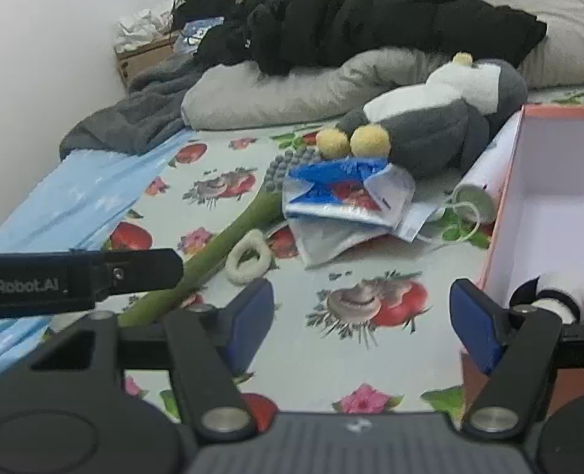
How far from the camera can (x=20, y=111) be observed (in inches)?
56.50

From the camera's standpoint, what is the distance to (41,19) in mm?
1468

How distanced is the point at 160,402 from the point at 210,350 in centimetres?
38.2

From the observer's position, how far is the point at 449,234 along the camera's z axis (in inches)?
19.88

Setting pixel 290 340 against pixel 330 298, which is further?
pixel 330 298

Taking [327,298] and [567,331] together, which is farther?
[327,298]

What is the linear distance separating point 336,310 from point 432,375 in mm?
130

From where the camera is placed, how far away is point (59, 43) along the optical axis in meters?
1.58

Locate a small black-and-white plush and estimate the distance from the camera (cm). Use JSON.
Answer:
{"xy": [552, 294], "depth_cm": 32.0}

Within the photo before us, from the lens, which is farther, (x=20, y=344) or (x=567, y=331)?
(x=20, y=344)

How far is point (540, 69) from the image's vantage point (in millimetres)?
668

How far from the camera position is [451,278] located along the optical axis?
0.45 m

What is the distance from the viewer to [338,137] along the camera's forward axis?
60.4 cm

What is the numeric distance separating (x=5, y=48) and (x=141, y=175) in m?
1.06

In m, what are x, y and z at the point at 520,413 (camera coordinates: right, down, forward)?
(0.034, 0.029, 0.062)

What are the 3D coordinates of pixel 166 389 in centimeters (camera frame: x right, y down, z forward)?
(-12.9, 15.5, 43.5)

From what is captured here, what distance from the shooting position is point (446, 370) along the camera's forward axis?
36.7 cm

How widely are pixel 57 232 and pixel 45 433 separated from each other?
0.81m
